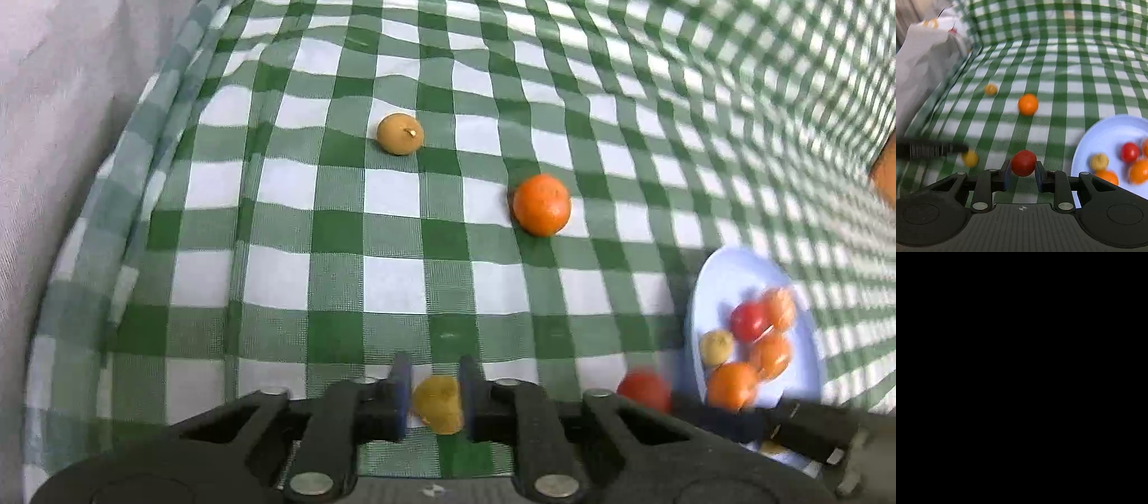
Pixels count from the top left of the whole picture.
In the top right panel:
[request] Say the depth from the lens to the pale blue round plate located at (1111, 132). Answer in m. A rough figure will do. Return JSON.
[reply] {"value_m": 0.20}
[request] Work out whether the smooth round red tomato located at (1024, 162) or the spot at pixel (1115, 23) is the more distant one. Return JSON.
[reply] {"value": "spot at pixel (1115, 23)"}
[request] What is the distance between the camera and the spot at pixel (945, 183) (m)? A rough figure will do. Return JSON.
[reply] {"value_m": 0.07}
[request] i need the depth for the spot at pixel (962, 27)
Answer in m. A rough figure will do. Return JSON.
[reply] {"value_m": 0.39}
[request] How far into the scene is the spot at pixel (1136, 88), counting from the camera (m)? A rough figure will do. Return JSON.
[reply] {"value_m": 0.24}
